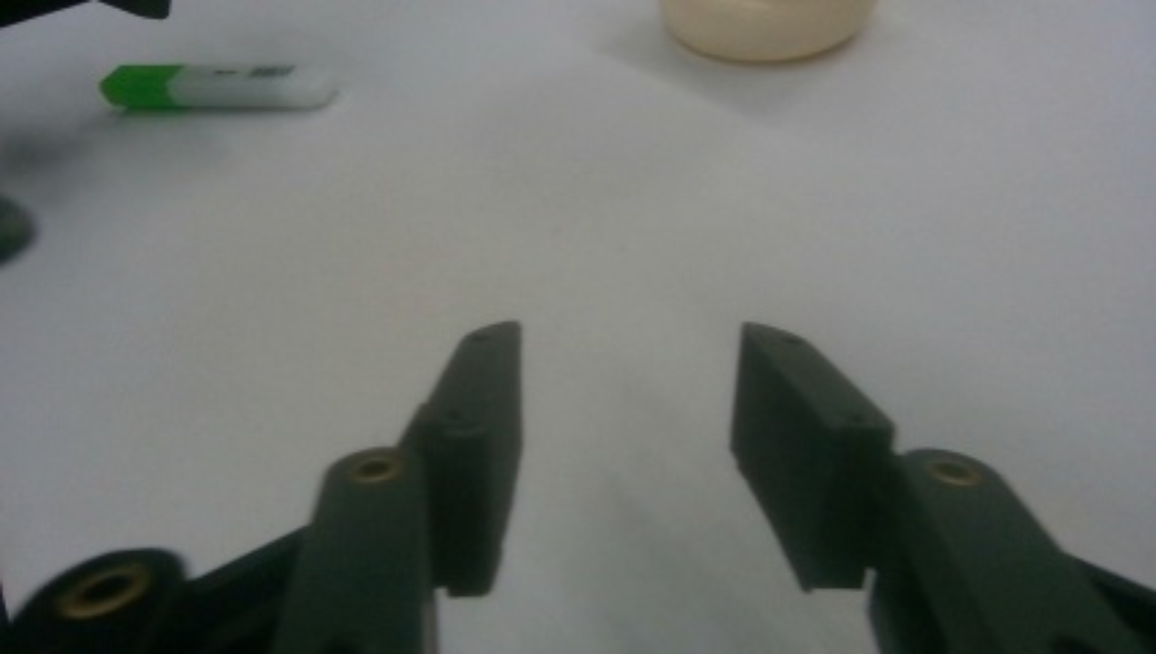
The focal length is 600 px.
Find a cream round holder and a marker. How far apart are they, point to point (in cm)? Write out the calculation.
Cream round holder: at (740, 31), depth: about 26.6 cm
Marker: at (143, 88), depth: about 30.0 cm
Difference across the image: about 29.5 cm
Depth difference = 30.0 - 26.6 = 3.4 cm
Straight-line distance = sqrt(difference across the image^2 + depth difference^2) = sqrt(29.5^2 + 3.4^2) = 29.7 cm
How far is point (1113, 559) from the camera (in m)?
0.134
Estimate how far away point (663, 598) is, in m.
0.138
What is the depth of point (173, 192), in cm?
26.1
